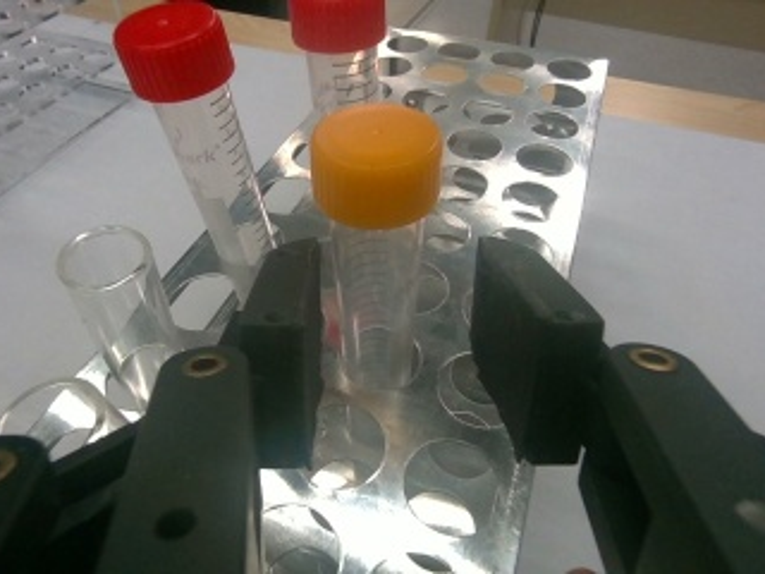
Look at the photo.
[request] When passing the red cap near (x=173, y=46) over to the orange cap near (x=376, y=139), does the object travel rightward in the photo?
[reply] yes
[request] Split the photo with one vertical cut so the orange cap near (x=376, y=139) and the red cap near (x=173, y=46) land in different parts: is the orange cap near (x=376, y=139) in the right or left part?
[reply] right
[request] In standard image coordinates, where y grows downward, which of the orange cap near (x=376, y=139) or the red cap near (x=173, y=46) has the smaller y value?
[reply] the red cap
